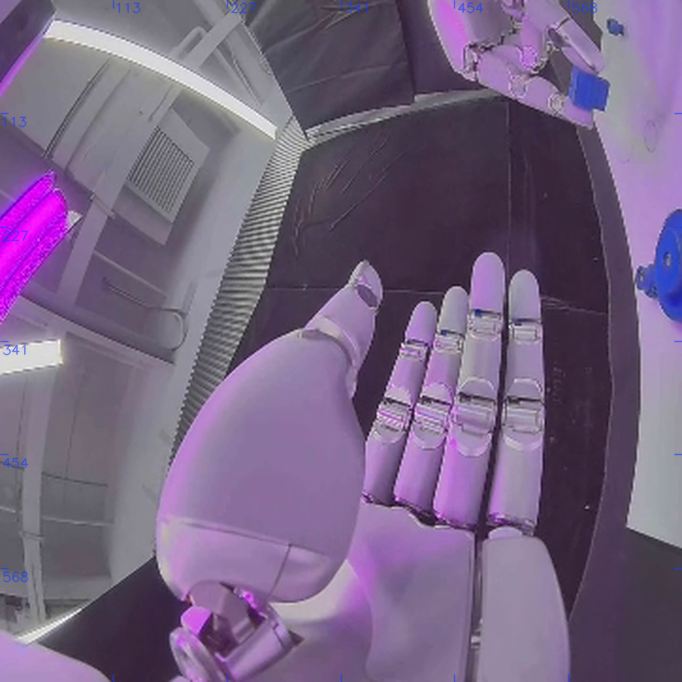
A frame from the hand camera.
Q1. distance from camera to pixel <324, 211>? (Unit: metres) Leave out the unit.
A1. 1.14

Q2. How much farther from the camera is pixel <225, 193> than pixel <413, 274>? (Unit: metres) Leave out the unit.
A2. 1.05

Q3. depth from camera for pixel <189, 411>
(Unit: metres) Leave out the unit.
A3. 1.41

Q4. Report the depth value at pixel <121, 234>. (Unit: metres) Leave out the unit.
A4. 1.41

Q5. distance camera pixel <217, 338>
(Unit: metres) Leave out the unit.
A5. 1.41

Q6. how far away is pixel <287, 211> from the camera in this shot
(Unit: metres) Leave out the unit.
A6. 1.31

